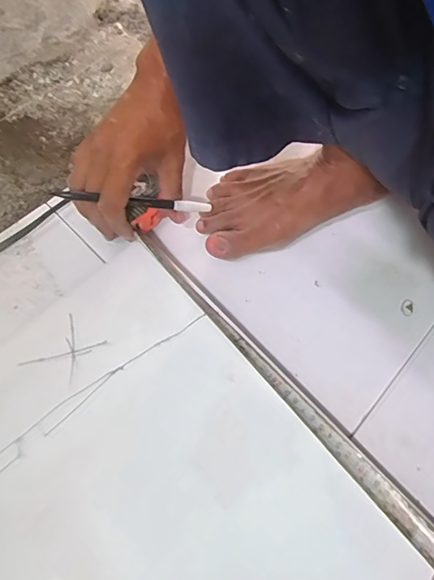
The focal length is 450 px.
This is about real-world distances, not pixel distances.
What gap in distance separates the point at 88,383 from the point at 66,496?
3.35 inches

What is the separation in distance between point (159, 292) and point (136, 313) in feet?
0.095

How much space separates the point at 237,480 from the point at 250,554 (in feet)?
0.166

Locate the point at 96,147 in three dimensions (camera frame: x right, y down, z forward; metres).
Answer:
(-0.113, -0.136, 0.424)

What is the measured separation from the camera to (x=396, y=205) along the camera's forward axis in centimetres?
50.4

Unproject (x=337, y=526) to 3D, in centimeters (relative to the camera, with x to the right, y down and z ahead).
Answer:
(9.8, 18.4, 38.8)

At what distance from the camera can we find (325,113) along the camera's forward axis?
1.087ft

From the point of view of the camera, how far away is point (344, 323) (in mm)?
461

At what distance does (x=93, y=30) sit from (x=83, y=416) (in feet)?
1.940

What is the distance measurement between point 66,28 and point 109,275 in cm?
44.7

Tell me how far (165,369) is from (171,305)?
6.1 cm

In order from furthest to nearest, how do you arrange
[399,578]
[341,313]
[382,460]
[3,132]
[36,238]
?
1. [3,132]
2. [36,238]
3. [341,313]
4. [382,460]
5. [399,578]

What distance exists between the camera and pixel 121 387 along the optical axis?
43.0cm

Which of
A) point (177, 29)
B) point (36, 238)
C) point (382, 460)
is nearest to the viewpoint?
point (177, 29)

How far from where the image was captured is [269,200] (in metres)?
0.466

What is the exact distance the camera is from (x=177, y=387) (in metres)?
0.427

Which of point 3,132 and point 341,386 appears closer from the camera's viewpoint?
point 341,386

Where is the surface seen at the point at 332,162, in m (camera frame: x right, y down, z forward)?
(0.115, -0.127, 0.429)

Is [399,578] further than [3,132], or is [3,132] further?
[3,132]

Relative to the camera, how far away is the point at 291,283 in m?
0.480

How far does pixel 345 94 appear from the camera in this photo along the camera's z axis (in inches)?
9.49

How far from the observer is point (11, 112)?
641 millimetres

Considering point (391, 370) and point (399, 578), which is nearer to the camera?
point (399, 578)
